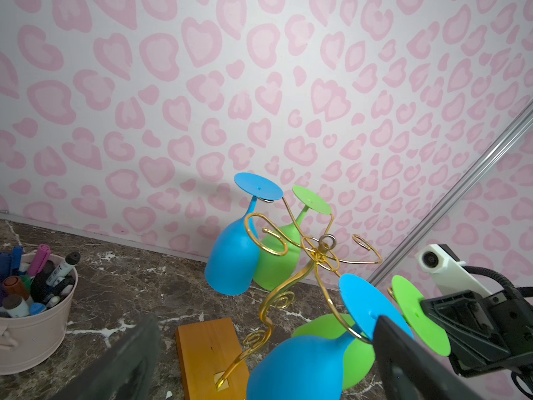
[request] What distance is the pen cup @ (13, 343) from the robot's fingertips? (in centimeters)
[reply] Roughly 36 cm
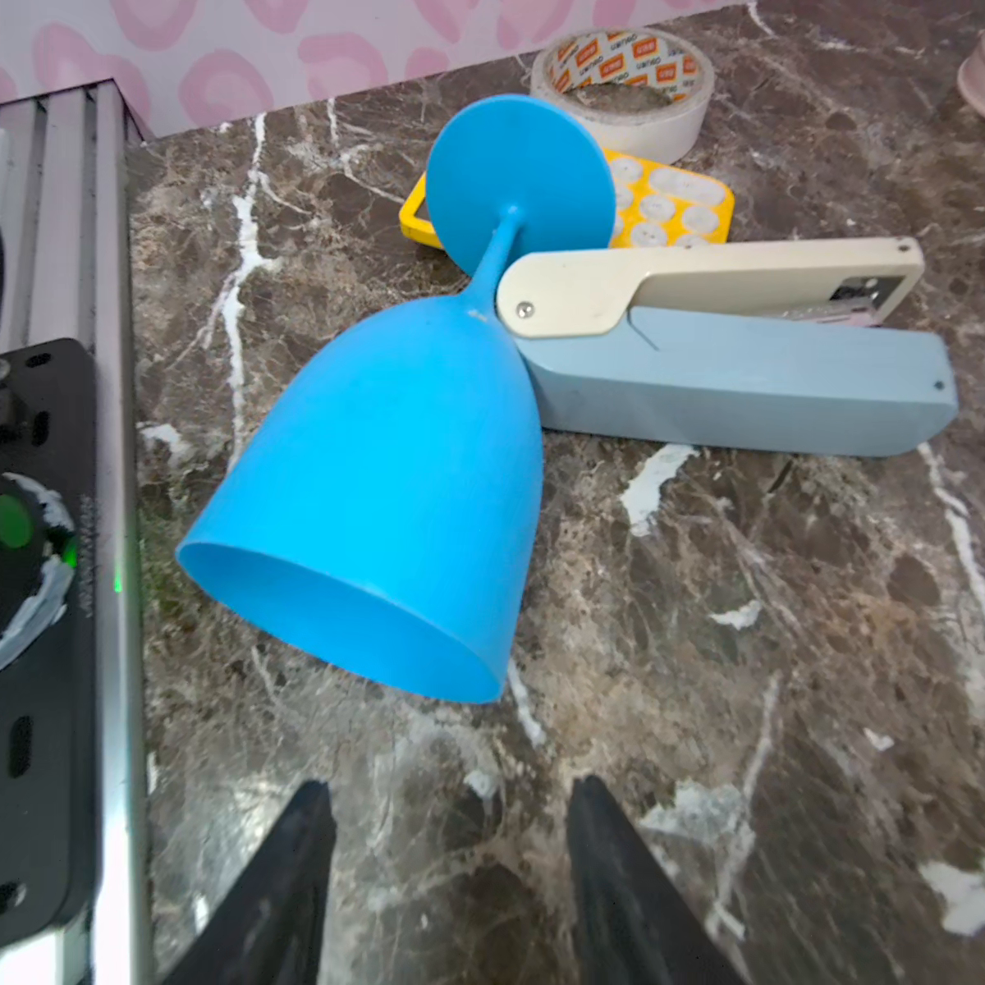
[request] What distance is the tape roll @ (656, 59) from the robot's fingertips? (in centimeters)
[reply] Roughly 36 cm
